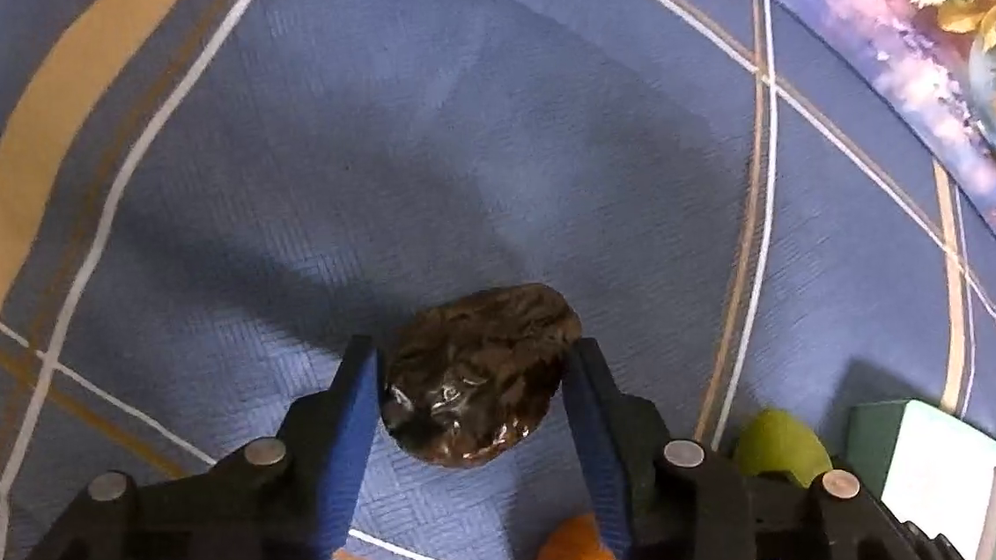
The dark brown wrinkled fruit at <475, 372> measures four centimetres across.
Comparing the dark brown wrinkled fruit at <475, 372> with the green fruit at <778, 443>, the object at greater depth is the green fruit.
